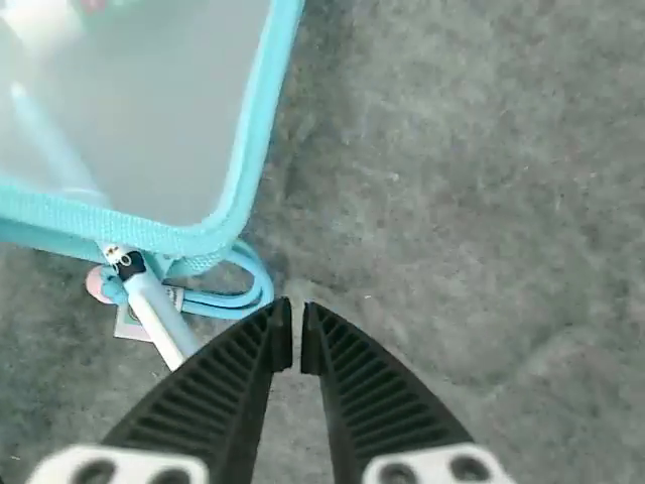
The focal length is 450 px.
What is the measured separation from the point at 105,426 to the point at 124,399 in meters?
0.019

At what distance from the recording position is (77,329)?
0.792 ft

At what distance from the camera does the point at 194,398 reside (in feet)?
0.301

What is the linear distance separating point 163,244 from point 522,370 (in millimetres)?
193

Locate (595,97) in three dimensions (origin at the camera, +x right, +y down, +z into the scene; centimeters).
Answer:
(13.3, -7.3, 23.0)

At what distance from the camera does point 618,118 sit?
231 millimetres

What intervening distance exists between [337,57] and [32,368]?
229 mm

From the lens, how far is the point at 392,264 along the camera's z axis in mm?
237

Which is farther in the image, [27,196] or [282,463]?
[282,463]

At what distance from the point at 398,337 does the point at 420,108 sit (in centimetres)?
11.9

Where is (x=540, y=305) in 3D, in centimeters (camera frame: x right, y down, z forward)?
(10.9, 3.3, 23.8)

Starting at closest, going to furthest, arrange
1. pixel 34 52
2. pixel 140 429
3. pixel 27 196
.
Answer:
pixel 140 429 < pixel 27 196 < pixel 34 52

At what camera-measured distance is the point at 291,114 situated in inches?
9.12

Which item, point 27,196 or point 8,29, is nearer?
point 27,196

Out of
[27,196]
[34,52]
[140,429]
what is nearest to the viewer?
[140,429]

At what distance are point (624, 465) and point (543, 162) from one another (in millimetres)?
169

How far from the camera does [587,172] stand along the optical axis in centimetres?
23.3

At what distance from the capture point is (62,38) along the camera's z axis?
0.730ft

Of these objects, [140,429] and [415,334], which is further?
[415,334]

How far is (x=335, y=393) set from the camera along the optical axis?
97 mm

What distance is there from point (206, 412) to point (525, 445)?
0.215 meters

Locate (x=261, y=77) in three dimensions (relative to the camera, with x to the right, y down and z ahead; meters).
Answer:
(-0.025, -0.059, 0.164)

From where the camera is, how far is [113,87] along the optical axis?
0.220 m
